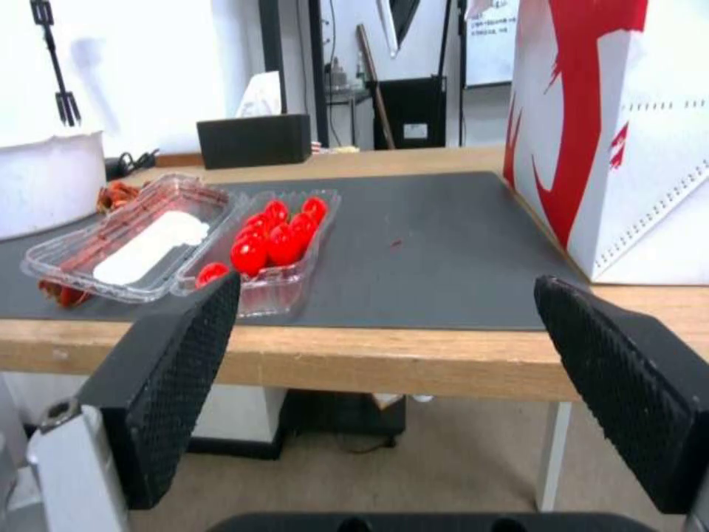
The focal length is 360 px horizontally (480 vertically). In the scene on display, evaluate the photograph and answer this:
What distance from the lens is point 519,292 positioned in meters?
0.267

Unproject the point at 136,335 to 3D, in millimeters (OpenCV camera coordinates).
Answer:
(-60, 14, 96)

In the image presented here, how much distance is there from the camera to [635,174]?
24.5 centimetres

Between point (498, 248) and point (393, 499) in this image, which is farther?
point (393, 499)

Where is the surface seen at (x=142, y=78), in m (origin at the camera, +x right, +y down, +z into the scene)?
(-0.520, -0.341, 0.856)

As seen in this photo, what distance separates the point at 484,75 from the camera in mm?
2317

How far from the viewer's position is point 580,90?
280mm

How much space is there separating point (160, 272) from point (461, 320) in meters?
0.244

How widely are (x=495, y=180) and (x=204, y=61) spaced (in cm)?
68.0

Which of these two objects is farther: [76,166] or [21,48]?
[21,48]

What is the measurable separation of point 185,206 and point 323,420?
0.909m

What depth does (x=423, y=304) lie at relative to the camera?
26.6cm

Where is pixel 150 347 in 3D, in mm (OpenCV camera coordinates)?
(-54, 16, 93)

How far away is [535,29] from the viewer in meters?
0.359

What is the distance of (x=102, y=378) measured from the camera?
0.083 m

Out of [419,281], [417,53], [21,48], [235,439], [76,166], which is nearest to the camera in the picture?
[419,281]

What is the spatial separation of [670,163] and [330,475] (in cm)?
106.2

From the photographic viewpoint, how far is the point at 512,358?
0.211 meters

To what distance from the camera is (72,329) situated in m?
0.278

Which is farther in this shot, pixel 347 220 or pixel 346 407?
pixel 346 407

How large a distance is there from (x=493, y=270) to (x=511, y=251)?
3.9 cm

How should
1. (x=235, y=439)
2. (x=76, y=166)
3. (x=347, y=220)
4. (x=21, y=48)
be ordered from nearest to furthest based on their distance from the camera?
(x=347, y=220), (x=76, y=166), (x=21, y=48), (x=235, y=439)

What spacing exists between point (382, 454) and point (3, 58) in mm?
1325
